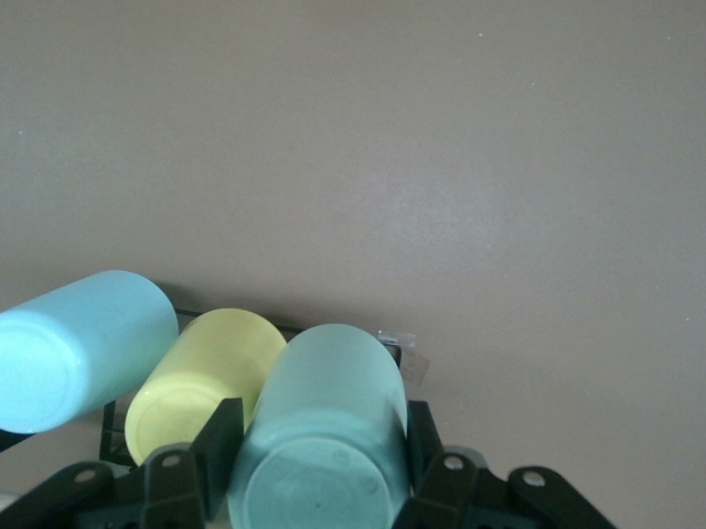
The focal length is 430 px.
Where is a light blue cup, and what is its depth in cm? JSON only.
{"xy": [82, 344], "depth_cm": 19.5}
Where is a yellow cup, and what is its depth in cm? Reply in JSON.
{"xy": [222, 358], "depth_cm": 20.9}
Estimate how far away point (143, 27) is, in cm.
34.0
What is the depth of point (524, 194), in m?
0.34
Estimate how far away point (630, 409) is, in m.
0.35
